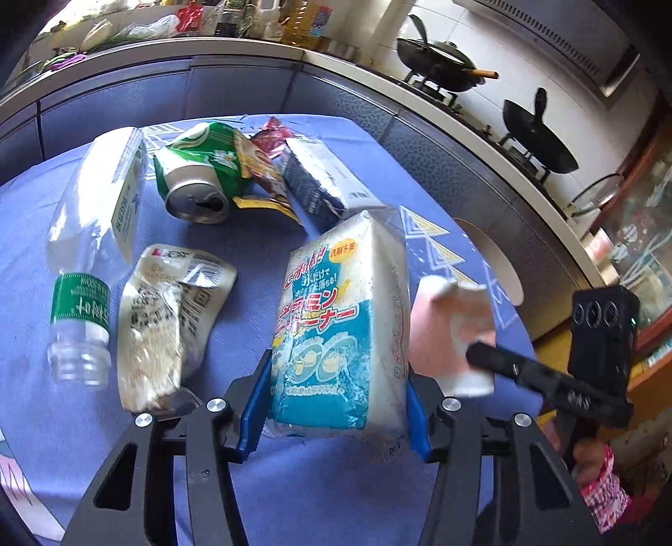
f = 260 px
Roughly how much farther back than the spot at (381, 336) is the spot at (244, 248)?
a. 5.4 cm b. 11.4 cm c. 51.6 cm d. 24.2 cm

b.

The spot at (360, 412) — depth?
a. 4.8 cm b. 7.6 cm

b.

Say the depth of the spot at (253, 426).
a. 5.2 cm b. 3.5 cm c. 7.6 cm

c.

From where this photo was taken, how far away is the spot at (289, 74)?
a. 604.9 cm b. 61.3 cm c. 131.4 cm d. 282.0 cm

b.

